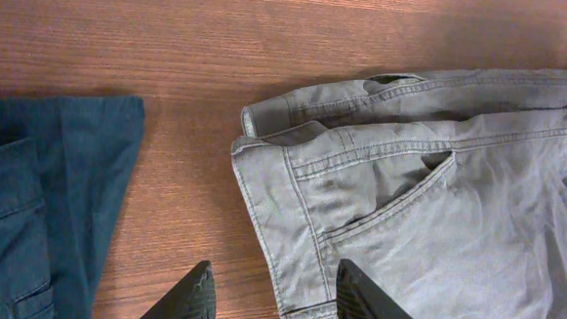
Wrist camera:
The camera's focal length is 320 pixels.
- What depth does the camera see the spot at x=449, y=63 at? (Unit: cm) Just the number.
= 34.8
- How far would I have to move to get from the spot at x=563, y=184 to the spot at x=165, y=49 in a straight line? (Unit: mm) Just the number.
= 431
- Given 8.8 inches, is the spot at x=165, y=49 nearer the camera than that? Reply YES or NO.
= NO
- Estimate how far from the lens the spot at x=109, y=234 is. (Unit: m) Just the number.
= 0.237
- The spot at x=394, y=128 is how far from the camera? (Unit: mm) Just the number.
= 266
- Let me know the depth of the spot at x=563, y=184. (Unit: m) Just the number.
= 0.344
